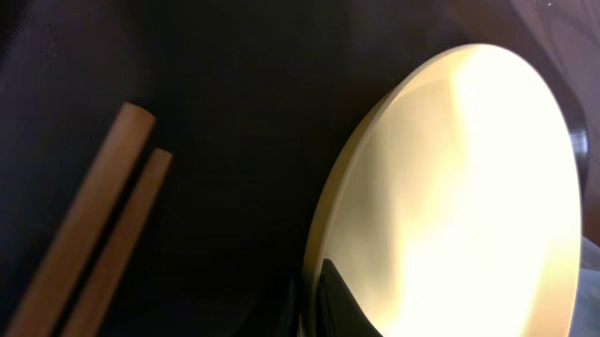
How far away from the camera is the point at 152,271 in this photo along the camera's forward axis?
80 millimetres

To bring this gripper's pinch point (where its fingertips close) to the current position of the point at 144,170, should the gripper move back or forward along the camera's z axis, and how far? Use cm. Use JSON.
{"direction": "back", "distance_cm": 1.9}

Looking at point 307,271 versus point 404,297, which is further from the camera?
point 404,297

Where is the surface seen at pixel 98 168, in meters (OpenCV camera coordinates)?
(-0.047, 0.000, 0.070)

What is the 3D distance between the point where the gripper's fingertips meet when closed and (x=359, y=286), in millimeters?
32

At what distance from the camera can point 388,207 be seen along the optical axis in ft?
0.401

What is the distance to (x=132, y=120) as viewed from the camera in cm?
7.3

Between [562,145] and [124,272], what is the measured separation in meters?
0.228

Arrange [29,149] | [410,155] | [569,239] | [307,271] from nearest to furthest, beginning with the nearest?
[29,149]
[307,271]
[410,155]
[569,239]

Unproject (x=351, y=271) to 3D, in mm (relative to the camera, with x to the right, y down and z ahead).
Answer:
(18, 38, 112)

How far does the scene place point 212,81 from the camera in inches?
3.34

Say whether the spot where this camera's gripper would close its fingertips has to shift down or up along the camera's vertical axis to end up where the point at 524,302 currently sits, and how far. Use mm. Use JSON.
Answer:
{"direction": "down", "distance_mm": 49}

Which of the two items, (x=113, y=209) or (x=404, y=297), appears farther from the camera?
(x=404, y=297)

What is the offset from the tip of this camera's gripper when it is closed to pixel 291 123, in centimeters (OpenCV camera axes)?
(-0.3, -4.9, 0.4)

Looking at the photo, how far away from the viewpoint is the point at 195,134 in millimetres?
83

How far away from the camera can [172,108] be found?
0.262 ft

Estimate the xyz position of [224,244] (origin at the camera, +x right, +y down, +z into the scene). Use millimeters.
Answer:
(-23, 22, 90)

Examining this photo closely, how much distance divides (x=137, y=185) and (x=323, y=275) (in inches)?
2.06

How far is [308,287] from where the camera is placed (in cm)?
8.6

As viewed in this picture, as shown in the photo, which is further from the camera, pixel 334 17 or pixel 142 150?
pixel 334 17

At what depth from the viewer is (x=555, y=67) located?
0.668 ft

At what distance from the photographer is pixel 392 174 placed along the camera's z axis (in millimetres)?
122

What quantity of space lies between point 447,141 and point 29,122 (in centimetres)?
14.9

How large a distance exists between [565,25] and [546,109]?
89 mm

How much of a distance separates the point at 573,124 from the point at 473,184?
139 mm

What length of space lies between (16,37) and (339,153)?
0.090 m

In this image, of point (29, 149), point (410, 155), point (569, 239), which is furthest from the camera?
point (569, 239)
